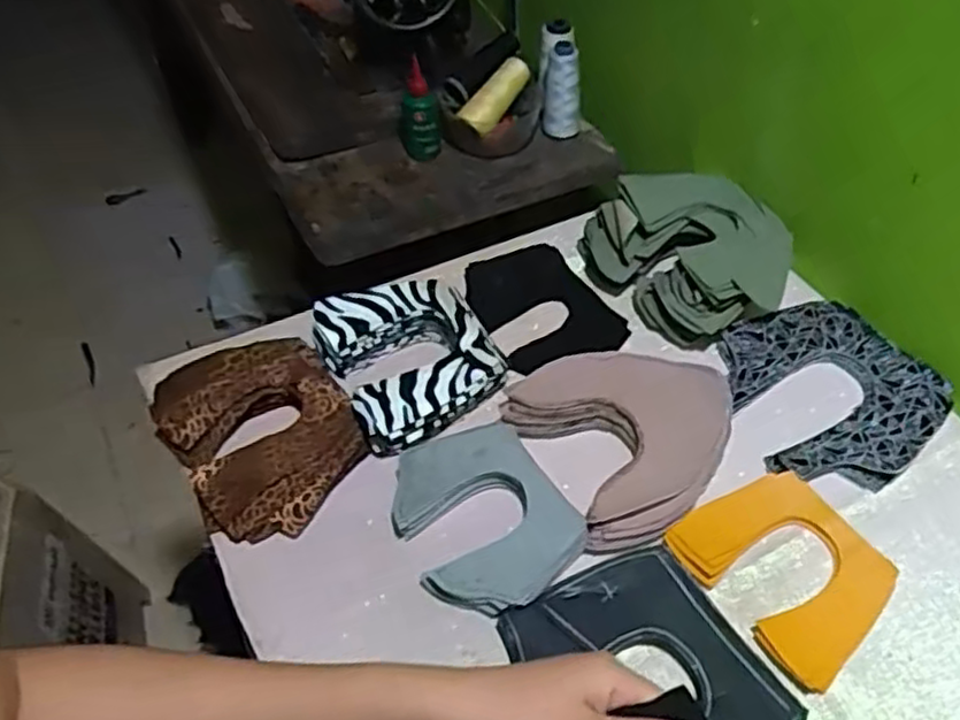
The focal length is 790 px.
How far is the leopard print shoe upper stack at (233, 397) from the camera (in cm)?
65.7
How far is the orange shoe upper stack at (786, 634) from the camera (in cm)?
60.2
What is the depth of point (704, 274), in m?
0.751
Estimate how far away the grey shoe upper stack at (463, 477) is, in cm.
61.2
